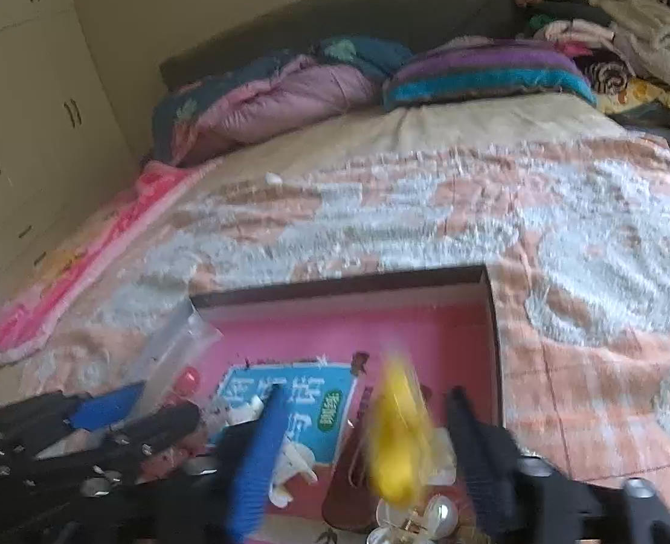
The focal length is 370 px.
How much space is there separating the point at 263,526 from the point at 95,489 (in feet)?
0.491

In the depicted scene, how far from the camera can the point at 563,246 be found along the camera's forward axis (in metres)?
0.309

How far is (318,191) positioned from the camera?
1.942 feet

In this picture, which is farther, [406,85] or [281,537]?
[406,85]

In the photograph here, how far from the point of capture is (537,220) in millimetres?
358

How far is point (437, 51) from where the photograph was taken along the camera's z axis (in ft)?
3.252

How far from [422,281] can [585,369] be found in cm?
14.3

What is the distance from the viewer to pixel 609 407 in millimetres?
165

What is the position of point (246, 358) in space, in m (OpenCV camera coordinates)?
(-0.080, 0.076, 0.319)

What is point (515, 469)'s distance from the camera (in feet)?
0.229

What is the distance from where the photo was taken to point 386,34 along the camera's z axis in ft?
5.242

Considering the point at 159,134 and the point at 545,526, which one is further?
the point at 159,134

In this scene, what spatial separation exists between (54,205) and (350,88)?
210.5cm

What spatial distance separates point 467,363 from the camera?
0.774 ft

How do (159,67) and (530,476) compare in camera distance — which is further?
(159,67)

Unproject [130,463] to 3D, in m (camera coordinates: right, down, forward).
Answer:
(-0.085, 0.075, 0.119)

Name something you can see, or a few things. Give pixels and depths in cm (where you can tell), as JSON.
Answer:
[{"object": "tray", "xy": [490, 329]}, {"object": "bag", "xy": [396, 438], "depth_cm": 15.5}, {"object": "pearl hair clip", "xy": [418, 529], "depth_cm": 13.4}]

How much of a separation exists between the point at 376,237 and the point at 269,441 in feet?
1.132
